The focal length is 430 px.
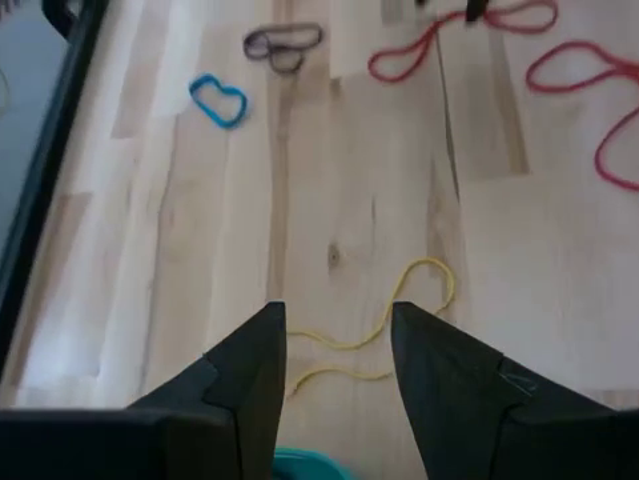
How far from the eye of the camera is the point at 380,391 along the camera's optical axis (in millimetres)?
252

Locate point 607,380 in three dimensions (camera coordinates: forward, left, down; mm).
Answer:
(223, -146, 72)

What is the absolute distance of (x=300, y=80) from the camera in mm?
361

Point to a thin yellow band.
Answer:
(381, 326)

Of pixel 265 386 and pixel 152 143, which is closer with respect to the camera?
pixel 265 386

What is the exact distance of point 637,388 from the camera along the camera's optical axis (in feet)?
0.719

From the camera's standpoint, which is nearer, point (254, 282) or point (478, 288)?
point (478, 288)

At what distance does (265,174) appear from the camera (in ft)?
1.100

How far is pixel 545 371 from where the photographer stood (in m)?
0.233

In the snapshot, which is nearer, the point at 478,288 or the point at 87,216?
the point at 478,288

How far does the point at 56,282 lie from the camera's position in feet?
1.167

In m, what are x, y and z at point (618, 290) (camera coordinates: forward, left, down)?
(0.238, -0.161, 0.027)

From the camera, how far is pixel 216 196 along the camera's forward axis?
34.1 centimetres

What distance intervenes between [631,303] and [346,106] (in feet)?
0.739

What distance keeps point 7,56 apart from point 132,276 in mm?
2527

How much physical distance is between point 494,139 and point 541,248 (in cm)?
8.1

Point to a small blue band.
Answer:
(218, 102)

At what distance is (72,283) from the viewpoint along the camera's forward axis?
0.350m

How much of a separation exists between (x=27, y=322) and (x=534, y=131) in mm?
415
